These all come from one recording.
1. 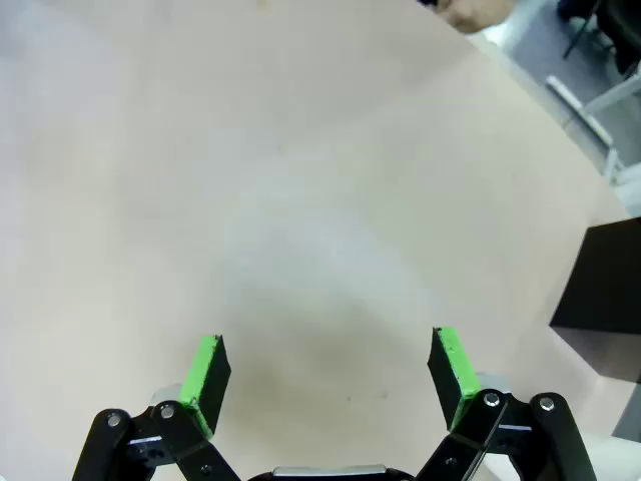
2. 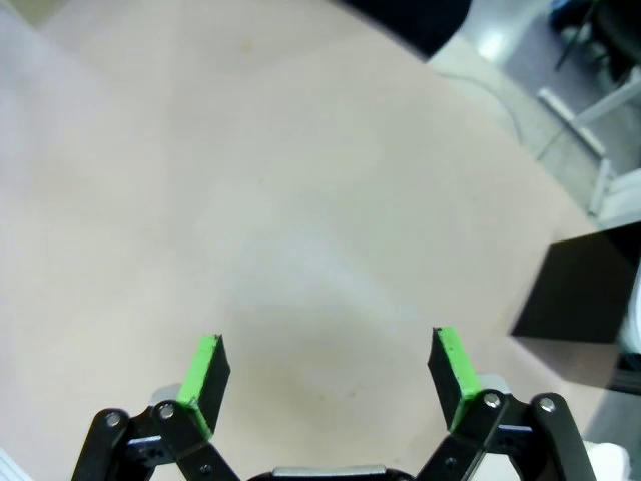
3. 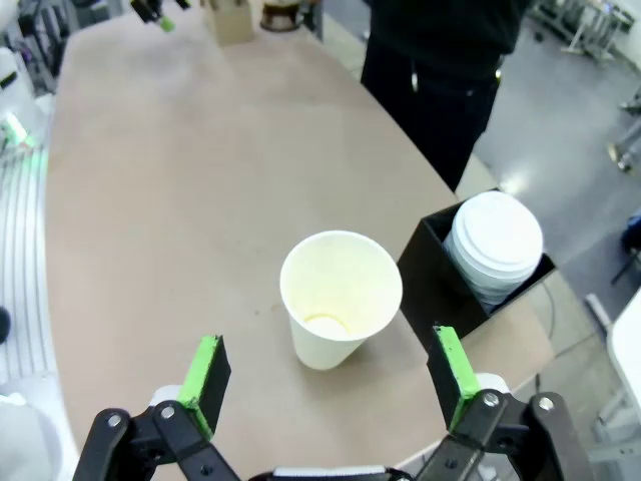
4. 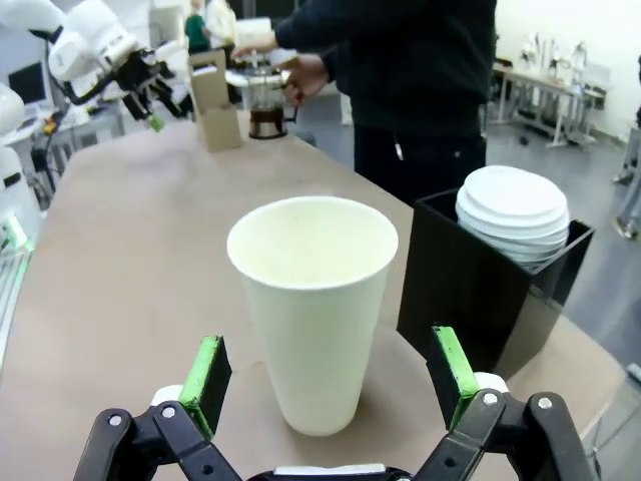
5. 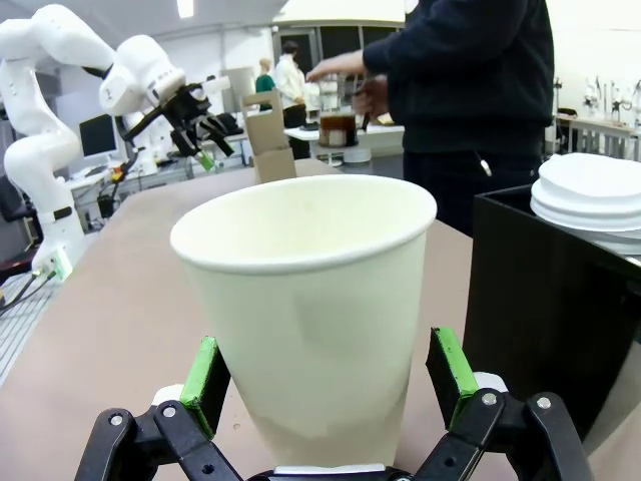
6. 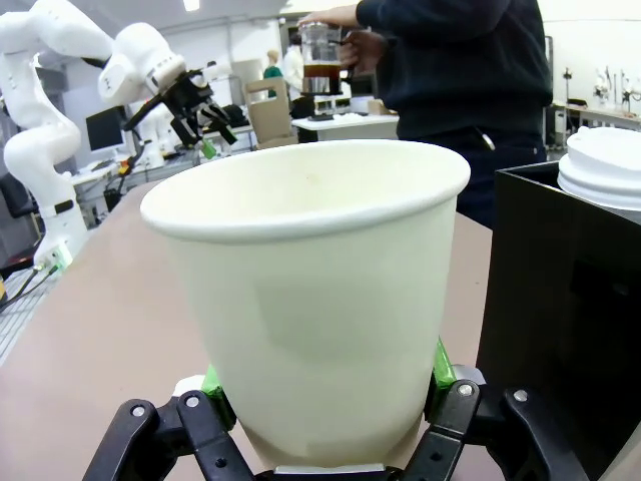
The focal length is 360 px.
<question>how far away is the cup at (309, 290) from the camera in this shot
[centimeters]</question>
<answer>Maybe 6.8 cm.</answer>
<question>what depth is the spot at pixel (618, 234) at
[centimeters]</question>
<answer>It's roughly 9.7 cm from the lens.</answer>
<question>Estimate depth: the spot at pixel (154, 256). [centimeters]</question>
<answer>About 48.7 cm.</answer>
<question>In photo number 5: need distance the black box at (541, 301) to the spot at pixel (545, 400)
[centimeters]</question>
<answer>Around 8.5 cm, point to point.</answer>
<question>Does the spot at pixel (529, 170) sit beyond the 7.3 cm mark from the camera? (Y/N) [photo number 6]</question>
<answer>Y</answer>
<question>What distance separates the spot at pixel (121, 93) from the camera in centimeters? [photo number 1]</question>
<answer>It's roughly 24.0 cm from the lens.</answer>
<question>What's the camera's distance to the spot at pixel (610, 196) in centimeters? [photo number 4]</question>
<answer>Roughly 259.7 cm.</answer>
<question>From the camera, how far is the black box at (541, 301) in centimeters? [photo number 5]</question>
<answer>Somewhere near 15.4 cm.</answer>
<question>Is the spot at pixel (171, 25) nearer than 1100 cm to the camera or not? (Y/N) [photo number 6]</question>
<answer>Y</answer>
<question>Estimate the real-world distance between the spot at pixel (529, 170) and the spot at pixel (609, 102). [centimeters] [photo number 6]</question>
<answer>I get 523.7 cm.</answer>
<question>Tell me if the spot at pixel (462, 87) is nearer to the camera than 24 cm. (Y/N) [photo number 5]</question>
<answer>N</answer>
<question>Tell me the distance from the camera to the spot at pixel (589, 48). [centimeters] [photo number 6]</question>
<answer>Around 406.0 cm.</answer>
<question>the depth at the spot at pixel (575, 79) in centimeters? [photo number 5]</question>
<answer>Somewhere near 451.1 cm.</answer>
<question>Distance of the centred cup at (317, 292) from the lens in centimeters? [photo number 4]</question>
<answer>15.6 cm.</answer>
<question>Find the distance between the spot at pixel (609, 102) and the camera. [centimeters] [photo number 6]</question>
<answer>Roughly 341.1 cm.</answer>
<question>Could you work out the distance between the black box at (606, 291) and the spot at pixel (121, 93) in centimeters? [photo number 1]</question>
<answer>About 41.6 cm, straight-line.</answer>
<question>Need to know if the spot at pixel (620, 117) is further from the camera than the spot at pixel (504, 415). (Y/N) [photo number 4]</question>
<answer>Y</answer>
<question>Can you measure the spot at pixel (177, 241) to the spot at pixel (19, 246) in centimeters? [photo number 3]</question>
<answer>I get 45.2 cm.</answer>
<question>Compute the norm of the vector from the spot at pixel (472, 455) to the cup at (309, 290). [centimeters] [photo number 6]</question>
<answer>Around 17.0 cm, point to point.</answer>
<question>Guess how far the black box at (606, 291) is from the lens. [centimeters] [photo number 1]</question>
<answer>I'd say 23.0 cm.</answer>
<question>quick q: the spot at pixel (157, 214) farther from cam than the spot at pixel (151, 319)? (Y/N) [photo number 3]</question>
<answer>Y</answer>
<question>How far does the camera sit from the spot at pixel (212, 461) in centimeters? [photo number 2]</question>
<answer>About 7.6 cm.</answer>
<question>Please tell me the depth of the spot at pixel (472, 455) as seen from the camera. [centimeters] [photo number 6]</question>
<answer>That's 16.8 cm.</answer>
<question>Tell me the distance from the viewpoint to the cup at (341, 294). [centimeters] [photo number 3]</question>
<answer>Close to 34.3 cm.</answer>
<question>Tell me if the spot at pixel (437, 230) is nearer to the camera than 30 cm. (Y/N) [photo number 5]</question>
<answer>N</answer>
